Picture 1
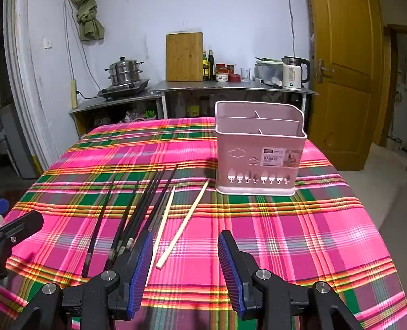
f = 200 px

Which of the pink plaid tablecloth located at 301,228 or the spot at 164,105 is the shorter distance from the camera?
pink plaid tablecloth located at 301,228
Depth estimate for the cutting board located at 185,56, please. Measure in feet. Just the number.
5.1
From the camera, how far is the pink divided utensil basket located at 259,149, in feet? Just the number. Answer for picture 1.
1.0
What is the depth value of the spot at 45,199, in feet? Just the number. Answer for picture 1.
1.1
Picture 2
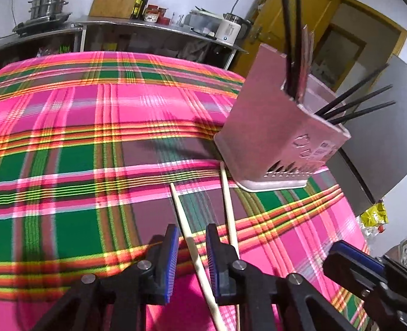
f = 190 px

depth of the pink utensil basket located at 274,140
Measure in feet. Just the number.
0.5
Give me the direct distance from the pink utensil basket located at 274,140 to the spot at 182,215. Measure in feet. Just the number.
0.4
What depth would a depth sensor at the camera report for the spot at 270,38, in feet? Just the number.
4.0
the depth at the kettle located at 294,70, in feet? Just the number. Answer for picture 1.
3.9
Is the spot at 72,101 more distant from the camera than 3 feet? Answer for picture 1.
Yes.
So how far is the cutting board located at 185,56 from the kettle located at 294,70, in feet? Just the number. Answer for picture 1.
2.9
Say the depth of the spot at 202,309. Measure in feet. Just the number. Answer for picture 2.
0.3
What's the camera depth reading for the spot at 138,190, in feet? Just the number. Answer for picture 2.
0.5
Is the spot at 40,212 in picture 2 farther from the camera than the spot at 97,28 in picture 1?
No.
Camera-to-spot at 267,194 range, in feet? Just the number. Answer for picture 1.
1.1
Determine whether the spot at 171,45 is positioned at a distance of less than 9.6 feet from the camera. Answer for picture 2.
Yes.
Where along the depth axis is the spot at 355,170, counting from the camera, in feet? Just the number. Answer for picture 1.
5.5
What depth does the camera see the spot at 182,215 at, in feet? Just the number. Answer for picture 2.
0.5
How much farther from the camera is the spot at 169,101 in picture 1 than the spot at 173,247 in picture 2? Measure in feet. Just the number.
4.9
